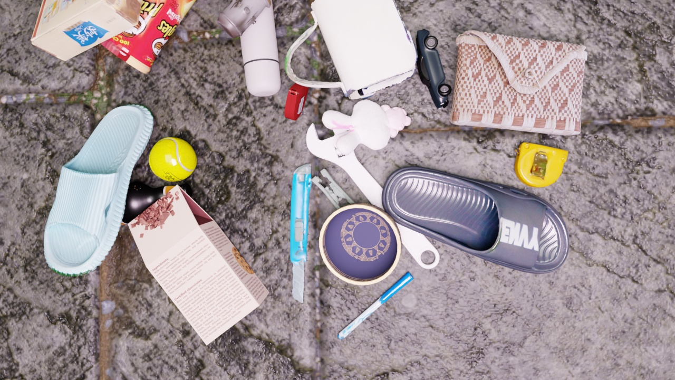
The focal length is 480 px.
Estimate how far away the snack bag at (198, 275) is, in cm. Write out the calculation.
Edge pixels: (151, 204), (240, 320)
True span ≈ 21.1 cm
Apparent span = √((240 − 151)² + (320 − 204)²) = 146 px
Distance from the camera = focal length × true span ÷ apparent span = 480 × 21.1 ÷ 146 = 69.4 cm
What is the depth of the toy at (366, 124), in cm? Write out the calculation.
Edge pixels: (335, 142), (411, 119)
True span ≈ 11.3 cm
Apparent span = √((411 − 335)² + (142 − 119)²) = 79 px
Distance from the camera = focal length × true span ÷ apparent span = 480 × 11.3 ÷ 79 = 68.7 cm
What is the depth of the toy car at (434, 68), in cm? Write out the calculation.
Edge pixels: (420, 29), (442, 107)
True span ≈ 11.4 cm
Apparent span = √((442 − 420)² + (107 − 29)²) = 81 px
Distance from the camera = focal length × true span ÷ apparent span = 480 × 11.4 ÷ 81 = 67.6 cm
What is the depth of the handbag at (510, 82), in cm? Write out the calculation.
Edge pixels: (455, 76), (582, 88)
True span ≈ 17.1 cm
Apparent span = √((582 − 455)² + (88 − 76)²) = 128 px
Distance from the camera = focal length × true span ÷ apparent span = 480 × 17.1 ÷ 128 = 64.1 cm
